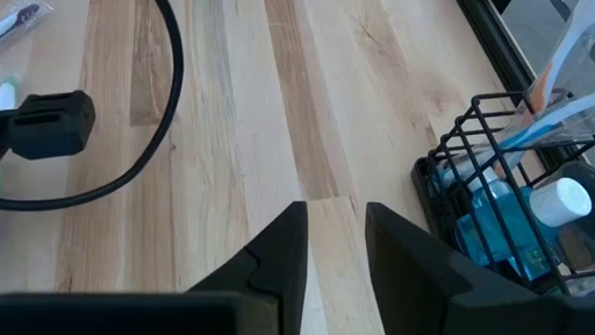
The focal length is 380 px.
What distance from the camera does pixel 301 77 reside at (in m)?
0.36

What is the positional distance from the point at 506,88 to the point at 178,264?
347mm

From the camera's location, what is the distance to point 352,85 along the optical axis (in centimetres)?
35.8

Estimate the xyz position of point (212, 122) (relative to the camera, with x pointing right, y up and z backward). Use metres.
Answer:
(-0.073, 0.038, -0.322)

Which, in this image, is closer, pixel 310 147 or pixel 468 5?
pixel 310 147

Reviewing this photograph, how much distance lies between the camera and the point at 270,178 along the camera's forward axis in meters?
0.30

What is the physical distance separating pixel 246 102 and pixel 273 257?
0.910 ft

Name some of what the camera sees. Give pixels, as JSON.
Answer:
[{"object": "black cable", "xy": [178, 71]}]

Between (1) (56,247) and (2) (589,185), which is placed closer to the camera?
(2) (589,185)

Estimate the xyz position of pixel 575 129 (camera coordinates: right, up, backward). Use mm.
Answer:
(138, 19, -183)

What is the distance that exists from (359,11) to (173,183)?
0.889ft

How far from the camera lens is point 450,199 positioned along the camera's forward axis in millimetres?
280

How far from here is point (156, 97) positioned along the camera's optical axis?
328mm

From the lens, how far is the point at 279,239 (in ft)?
0.26

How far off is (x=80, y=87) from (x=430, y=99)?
12.51 inches

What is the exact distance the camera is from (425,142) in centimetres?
33.6

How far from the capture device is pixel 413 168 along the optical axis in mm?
310

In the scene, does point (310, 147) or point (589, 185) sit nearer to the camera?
point (589, 185)
